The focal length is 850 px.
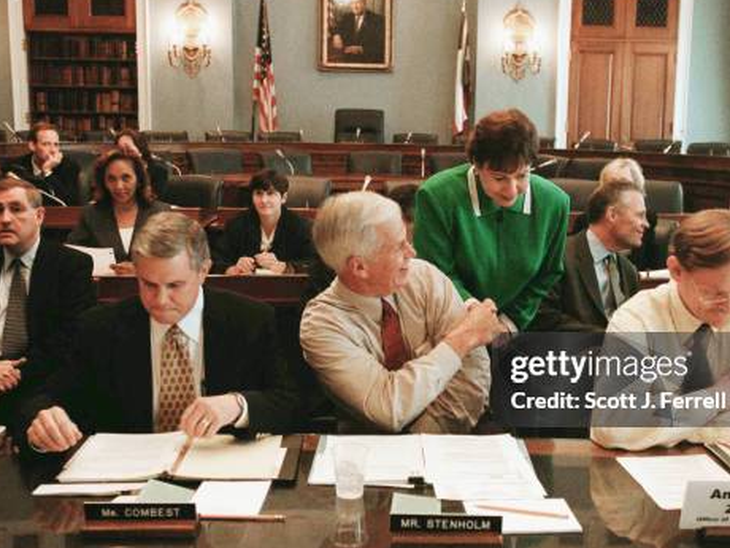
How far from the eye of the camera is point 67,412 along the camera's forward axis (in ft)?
6.65

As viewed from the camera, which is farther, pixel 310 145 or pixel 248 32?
pixel 248 32

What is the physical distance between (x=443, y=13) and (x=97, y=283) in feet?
30.3

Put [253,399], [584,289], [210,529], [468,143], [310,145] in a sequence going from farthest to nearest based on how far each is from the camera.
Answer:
[310,145], [584,289], [468,143], [253,399], [210,529]

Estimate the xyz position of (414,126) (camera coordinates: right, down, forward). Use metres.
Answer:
(0.71, -2.08, 12.02)

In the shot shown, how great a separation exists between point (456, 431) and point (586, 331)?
1053 mm

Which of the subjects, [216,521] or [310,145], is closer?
[216,521]

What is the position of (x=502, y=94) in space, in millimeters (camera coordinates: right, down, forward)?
(1832, -2392, 11313)

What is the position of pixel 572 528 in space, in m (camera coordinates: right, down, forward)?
(0.34, 0.42, 1.40)

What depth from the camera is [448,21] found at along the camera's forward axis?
38.6 feet

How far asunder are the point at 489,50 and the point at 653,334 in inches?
385

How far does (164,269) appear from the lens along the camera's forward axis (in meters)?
1.94

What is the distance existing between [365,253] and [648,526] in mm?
877

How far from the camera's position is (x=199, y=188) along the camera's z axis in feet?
19.2

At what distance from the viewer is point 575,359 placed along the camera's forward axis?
2.94 metres

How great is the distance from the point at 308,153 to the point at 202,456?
787cm

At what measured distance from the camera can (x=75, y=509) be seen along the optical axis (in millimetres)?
1491

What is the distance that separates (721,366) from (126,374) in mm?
1392

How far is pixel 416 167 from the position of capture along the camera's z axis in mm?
9809

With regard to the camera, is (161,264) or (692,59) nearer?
(161,264)

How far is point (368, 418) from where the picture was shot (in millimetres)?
1954

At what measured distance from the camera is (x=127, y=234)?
178 inches

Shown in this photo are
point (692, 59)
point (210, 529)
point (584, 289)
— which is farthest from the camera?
point (692, 59)
